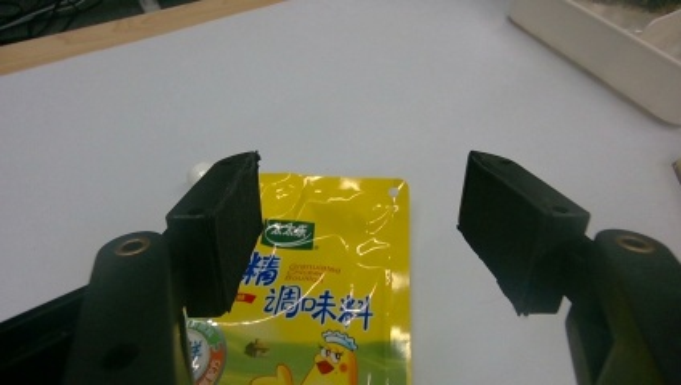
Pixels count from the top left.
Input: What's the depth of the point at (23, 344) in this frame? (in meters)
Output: 0.062 m
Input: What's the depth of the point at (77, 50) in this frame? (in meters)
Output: 0.324 m
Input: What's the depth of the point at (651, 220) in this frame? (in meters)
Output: 0.259 m
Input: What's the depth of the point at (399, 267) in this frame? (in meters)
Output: 0.211 m
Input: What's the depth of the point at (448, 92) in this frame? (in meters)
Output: 0.320 m
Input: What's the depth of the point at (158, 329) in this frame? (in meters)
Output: 0.054 m
